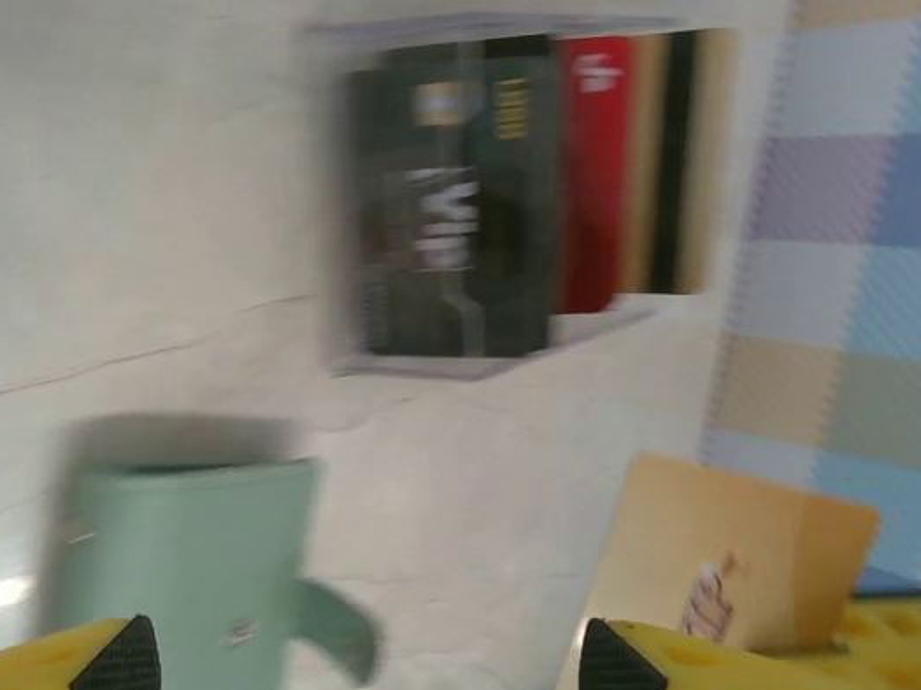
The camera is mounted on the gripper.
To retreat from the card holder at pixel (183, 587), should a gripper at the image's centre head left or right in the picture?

right

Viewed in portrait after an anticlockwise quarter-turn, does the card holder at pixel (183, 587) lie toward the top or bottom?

bottom

